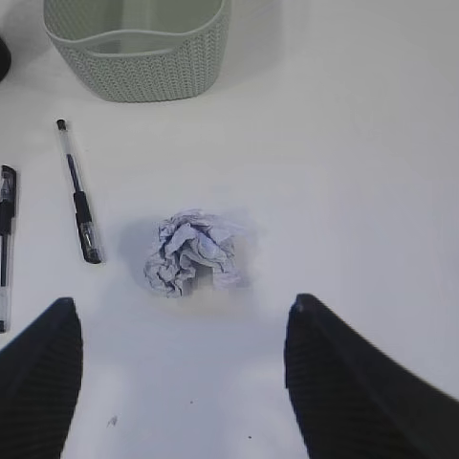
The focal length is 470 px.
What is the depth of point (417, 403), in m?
0.07
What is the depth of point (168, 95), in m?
0.42
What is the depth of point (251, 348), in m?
0.34
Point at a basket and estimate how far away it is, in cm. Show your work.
Location: (135, 50)
Edge pixels: (58, 51), (224, 51)
Span in the image = 224 - 58 = 166 px
Real span: about 13.5 cm
Depth = focal length * real span / span in the image = 470 * 13.5 / 166 = 38.2 cm
